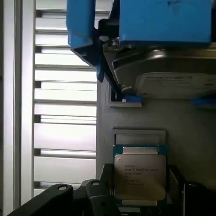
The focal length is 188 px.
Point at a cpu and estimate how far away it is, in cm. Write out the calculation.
Position in the image: (140, 174)
Opposite edges: (139, 205), (140, 146)
Size in pixels = √((140 − 139)² + (205 − 146)²) = 59 px
Real size ≈ 4.2 cm
Depth = focal length × real size ÷ size in pixels = 188 × 4.2 ÷ 59 = 13.4 cm
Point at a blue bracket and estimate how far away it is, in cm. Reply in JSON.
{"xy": [162, 19], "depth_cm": 5.2}
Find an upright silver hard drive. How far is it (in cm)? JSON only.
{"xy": [186, 81], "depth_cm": 10.2}
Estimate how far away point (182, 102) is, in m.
0.205
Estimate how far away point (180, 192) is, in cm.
10.9
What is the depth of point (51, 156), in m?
0.224
